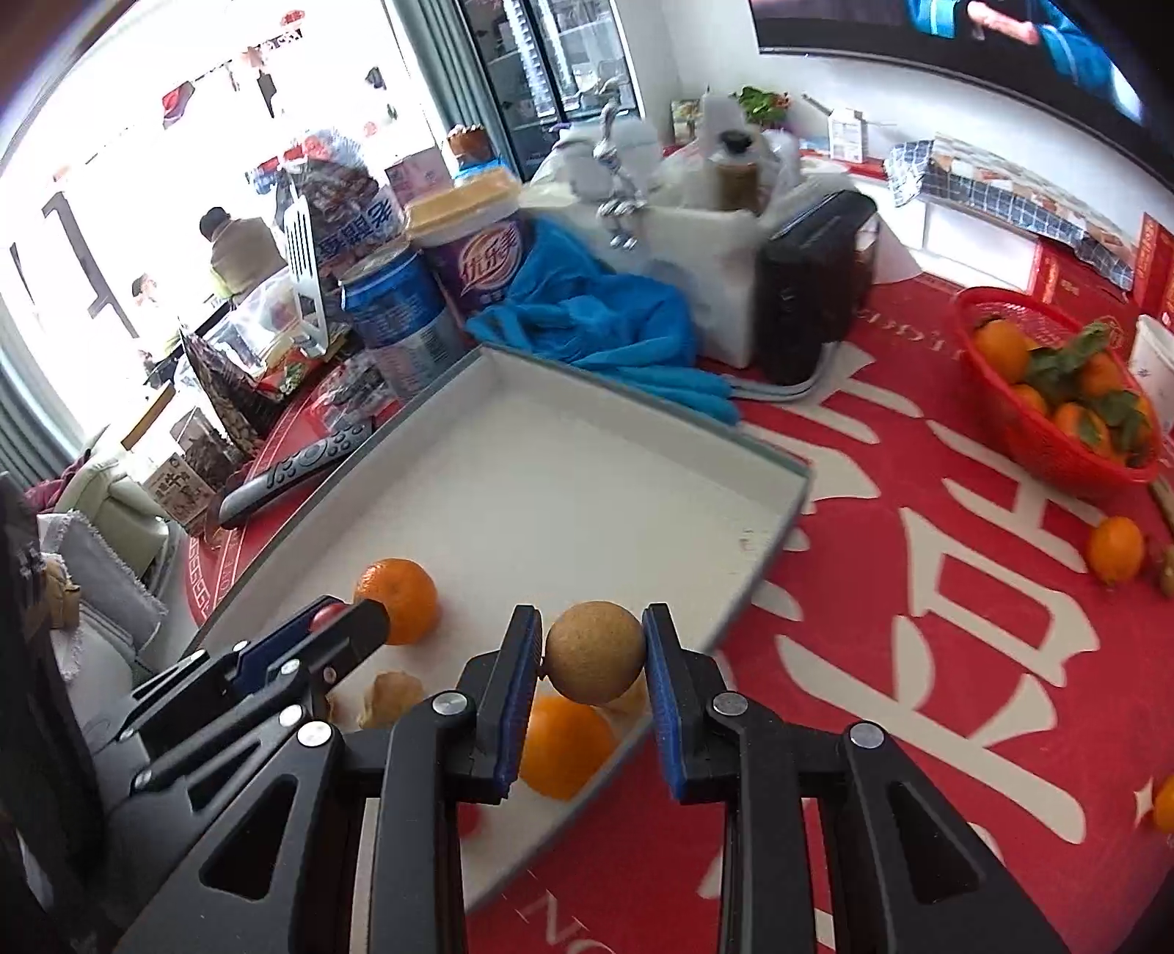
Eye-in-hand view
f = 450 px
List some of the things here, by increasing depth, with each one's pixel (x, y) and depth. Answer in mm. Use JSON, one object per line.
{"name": "black electronic device", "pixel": [812, 277], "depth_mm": 174}
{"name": "blue tin can", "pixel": [391, 298], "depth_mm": 234}
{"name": "white rectangular tray", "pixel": [513, 479], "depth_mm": 234}
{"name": "white plastic container", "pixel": [472, 235], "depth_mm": 234}
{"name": "blue cloth", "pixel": [562, 304], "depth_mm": 246}
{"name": "black remote control", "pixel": [323, 456], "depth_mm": 281}

